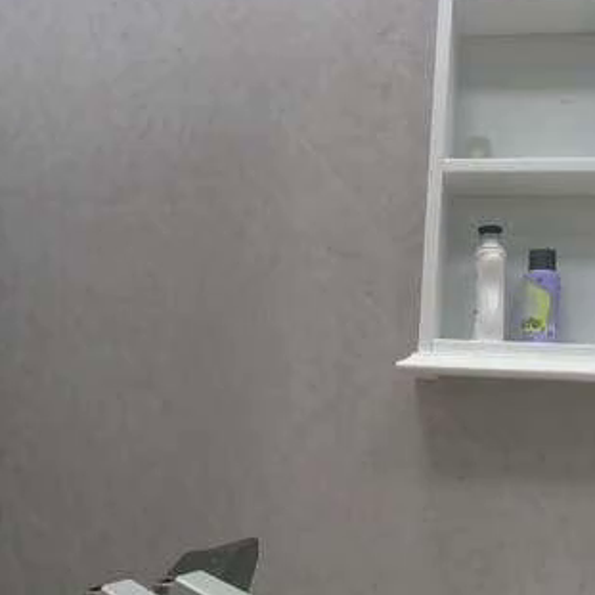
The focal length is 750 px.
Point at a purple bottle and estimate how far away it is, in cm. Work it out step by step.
Location: (542, 284)
Edge pixels: (537, 341), (545, 250)
Size in pixels = sqrt((545 - 537)^2 + (341 - 250)^2) = 91 px
True size ≈ 11.2 cm
Depth = focal length * true size / size in pixels = 750 * 11.2 / 91 = 92.3 cm
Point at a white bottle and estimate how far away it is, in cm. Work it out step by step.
Location: (492, 255)
Edge pixels: (488, 341), (491, 224)
Size in pixels = sqrt((491 - 488)^2 + (341 - 224)^2) = 117 px
True size ≈ 14.3 cm
Depth = focal length * true size / size in pixels = 750 * 14.3 / 117 = 91.7 cm
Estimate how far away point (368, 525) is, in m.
0.99
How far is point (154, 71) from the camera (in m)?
1.09
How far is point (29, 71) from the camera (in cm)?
113.6
